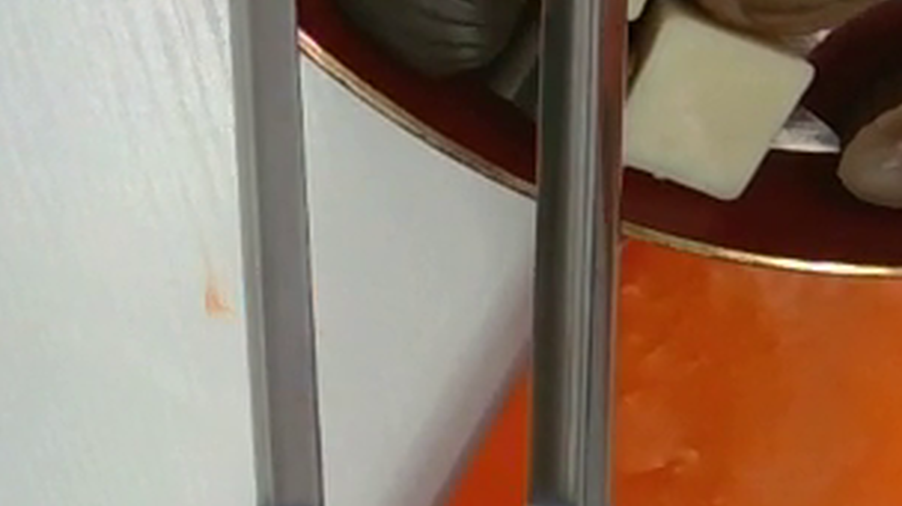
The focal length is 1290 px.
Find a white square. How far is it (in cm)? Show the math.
Pixel: (721, 84)
Edge pixels: (668, 179), (736, 33)
Apparent size = √((736 - 668)² + (179 - 33)²) = 161 px
Physical size ≈ 2.6 cm
Depth = focal length × physical size / apparent size = 1290 × 2.6 / 161 = 20.8 cm
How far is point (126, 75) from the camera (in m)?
0.22
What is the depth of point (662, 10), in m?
0.20
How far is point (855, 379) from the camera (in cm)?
27.5
